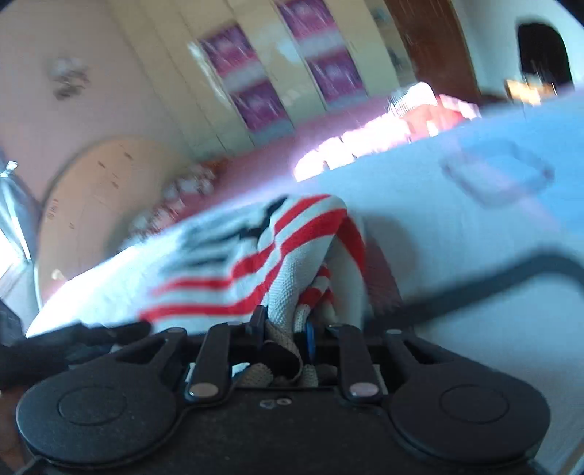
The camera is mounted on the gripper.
The surface at <429, 214> further away than the surface at <363, 303>?
Answer:
yes
So how far away from us is the surface at <234, 133> in this picture? (in inches) Round it.
Answer:
Looks like 96 inches.
depth of the surface at <410, 86>
(in inches) Round it.
Answer:
The depth is 89 inches.
What's the distance to the surface at <57, 225> from the camera position? (in inches) Round it.
Answer:
The camera is 39 inches from the surface at <57, 225>.
Check whether the distance from the camera to the surface at <149, 129> exceeds 99 inches.
Answer:
no
What depth does the camera see the surface at <495, 117> at? (in inches) Round it.
Answer:
Somewhere near 12 inches.
